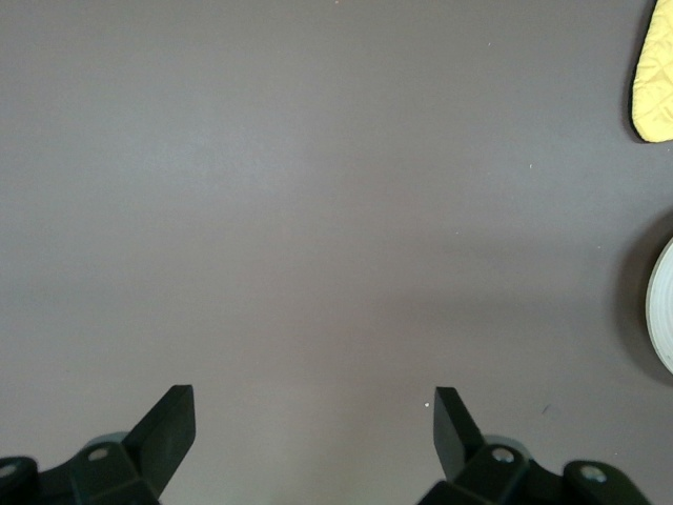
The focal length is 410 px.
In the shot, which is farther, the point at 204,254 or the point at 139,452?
the point at 204,254

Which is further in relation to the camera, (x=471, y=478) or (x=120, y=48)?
(x=120, y=48)

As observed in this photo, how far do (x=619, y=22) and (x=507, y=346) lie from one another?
0.481 metres

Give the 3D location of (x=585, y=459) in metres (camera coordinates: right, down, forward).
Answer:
(0.395, 0.326, 0.651)

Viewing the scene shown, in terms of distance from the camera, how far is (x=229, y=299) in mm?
624

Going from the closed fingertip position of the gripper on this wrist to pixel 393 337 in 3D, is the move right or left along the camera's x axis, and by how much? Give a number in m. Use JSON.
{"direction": "right", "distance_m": 0.093}

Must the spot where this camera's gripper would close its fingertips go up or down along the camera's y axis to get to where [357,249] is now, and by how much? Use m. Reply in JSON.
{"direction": "up", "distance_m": 0.073}

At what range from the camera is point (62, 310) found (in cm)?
63.3

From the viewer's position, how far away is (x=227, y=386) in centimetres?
64.5

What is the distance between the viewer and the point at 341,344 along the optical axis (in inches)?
24.81

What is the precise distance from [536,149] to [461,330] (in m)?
0.287

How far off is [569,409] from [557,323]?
0.475ft

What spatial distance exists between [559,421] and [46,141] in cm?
89.4

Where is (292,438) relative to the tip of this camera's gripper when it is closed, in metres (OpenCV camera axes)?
(-0.066, 0.230, 0.492)

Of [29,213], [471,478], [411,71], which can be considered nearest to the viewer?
[471,478]

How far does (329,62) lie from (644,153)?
1.535ft

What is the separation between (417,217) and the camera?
59.9 centimetres

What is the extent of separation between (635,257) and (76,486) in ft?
2.349

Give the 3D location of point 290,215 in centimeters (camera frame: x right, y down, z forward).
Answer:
(-7.2, -6.2, 60.2)

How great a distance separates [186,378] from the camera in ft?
2.116

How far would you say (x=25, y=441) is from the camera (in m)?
0.667

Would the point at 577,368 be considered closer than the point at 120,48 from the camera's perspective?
No

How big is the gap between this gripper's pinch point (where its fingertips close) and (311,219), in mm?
455

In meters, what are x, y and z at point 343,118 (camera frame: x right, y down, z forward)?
(0.005, -0.198, 0.581)

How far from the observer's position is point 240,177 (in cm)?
59.6

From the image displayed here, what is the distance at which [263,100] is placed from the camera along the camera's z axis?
1.902ft

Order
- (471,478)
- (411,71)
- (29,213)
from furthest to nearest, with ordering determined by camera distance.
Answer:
1. (29,213)
2. (411,71)
3. (471,478)
